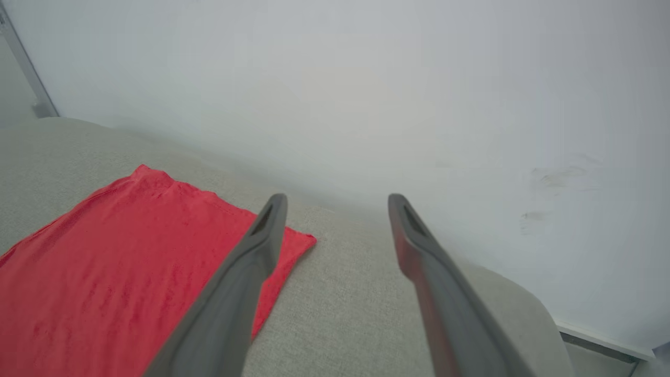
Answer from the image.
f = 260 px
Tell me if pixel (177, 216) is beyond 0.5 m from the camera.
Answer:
no
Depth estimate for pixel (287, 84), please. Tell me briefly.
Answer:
The camera sees pixel (287, 84) at a depth of 0.52 m.
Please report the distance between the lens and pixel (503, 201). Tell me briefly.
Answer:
Pixel (503, 201) appears at a camera distance of 0.50 m.
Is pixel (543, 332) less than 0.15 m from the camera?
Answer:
no
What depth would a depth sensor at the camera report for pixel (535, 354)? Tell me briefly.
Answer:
The scene depth at pixel (535, 354) is 0.32 m.
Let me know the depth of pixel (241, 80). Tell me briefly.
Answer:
Measured from the camera, pixel (241, 80) is 0.55 m away.
